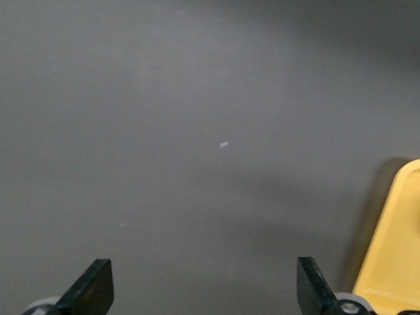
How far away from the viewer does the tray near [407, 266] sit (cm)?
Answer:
Maybe 50.1 cm.
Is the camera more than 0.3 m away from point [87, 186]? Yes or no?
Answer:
yes
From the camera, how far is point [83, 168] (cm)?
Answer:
Approximately 53.3 cm.
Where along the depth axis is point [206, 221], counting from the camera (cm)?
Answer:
Somewhere near 52.7 cm.
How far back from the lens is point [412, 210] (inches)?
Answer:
Roughly 19.1 in.
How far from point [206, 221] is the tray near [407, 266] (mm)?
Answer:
I get 340 mm.
